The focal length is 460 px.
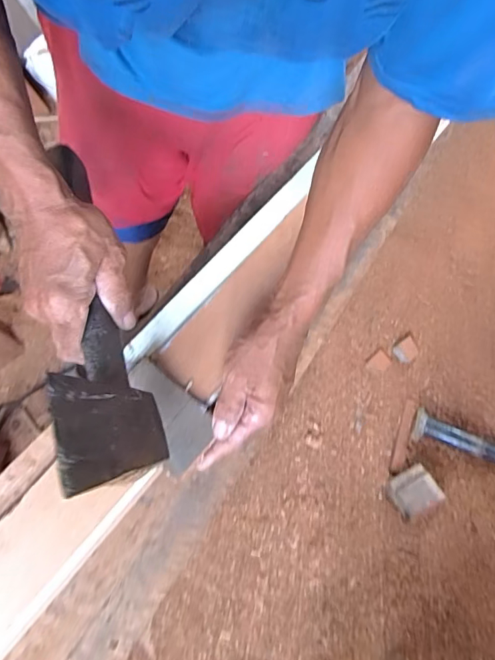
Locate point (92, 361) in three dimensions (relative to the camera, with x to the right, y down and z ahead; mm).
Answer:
(-118, 19, 368)

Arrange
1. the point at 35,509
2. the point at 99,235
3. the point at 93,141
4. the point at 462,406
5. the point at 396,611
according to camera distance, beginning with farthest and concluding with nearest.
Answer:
the point at 462,406 → the point at 396,611 → the point at 93,141 → the point at 35,509 → the point at 99,235

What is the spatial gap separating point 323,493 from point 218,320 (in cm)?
36.7

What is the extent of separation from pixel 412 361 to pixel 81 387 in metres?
0.560

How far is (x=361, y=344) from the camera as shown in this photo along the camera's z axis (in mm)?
741

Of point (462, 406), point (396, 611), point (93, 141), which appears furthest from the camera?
point (462, 406)

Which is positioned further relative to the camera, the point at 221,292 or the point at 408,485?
the point at 408,485

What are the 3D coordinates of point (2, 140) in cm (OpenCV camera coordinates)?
(-18.4, -14.6, 33.3)

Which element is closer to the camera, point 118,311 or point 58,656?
point 118,311

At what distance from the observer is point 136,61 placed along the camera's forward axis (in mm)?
426

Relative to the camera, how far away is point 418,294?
771mm

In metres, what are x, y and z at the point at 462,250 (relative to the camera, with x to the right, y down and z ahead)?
(0.380, -0.149, 0.792)

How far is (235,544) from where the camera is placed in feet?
2.393

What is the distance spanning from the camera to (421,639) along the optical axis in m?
0.623

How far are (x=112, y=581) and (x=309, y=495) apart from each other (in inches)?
12.96

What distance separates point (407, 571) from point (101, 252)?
1.948 ft

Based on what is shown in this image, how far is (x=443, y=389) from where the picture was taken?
74.1cm

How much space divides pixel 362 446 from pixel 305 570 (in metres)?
0.182

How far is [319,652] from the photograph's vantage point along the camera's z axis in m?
0.678

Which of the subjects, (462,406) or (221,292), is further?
(462,406)

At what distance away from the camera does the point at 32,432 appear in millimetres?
1039

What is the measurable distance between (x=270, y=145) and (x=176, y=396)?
314mm

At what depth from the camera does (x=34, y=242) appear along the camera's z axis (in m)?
0.353
